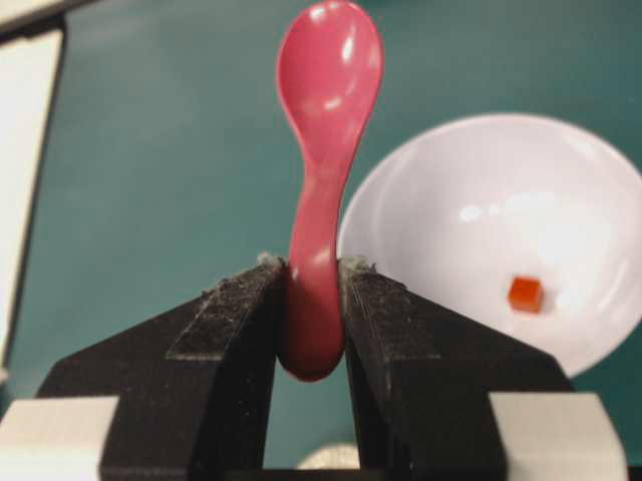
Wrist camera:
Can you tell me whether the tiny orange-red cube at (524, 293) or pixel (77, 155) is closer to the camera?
The tiny orange-red cube at (524, 293)
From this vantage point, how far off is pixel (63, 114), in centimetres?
Approx. 60.6 centimetres
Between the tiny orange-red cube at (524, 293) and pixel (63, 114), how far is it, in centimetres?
Approx. 45.7 centimetres
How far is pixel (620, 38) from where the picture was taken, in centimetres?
Approx. 44.7 centimetres
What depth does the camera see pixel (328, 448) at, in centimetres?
Approx. 33.6 centimetres
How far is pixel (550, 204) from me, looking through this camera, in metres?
Approx. 0.361 metres
